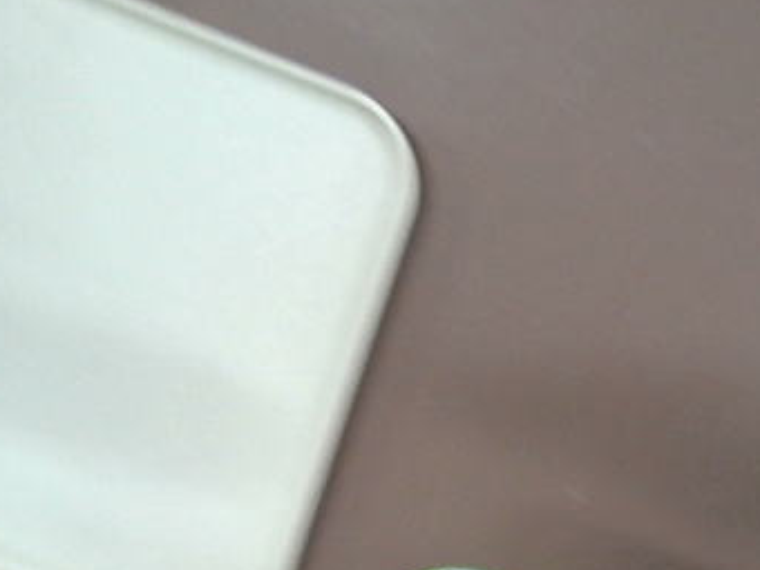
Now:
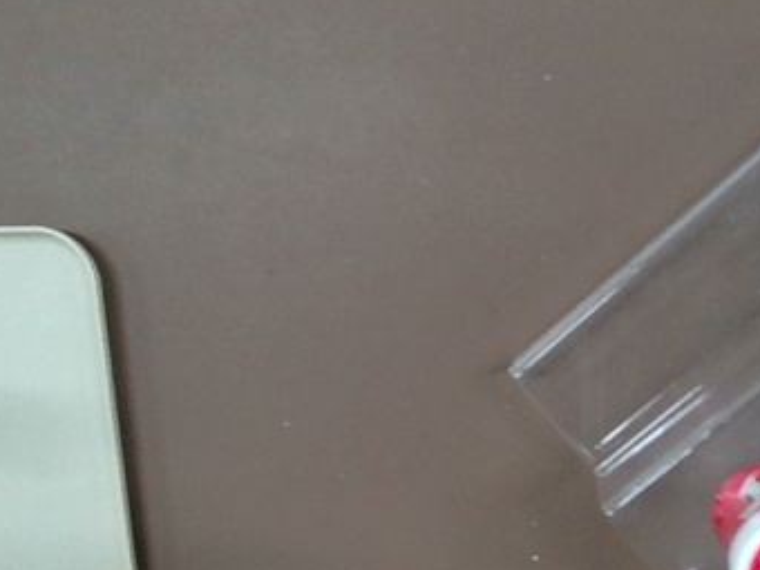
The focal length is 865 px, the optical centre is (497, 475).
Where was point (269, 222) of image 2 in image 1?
[694, 232]
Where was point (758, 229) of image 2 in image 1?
out of view
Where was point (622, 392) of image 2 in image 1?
out of view
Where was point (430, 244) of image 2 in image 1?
out of view
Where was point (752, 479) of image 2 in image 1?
out of view
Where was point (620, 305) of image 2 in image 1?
out of view
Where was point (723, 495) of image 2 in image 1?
out of view
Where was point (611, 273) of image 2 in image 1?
out of view
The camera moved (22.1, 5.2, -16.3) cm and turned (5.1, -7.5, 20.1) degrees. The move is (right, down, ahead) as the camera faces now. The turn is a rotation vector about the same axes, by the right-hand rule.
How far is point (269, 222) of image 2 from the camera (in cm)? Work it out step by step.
Match in image 1: (694, 232)
Lens distortion: small
Without the rotation = (694, 232) rotated by (-5.1, 7.5, -20.1) degrees = (724, 233)
Parallax in x = 724 − 269 = 455 px
Pixels from centre = 724 − 497 = 227 px
Depth = (focal length × move right − pixels from centre × move ahead) / parallax = (865 × 22.1 − 227 × (-16.3)) / 455 = (19116.5 − (-3700.1)) / 455 = 22816.6 / 455 = 50.1 cm
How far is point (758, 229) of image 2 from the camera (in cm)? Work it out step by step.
Match in image 1: out of view, so can't triangulate
Estimated depth ≈ 47.4 cm
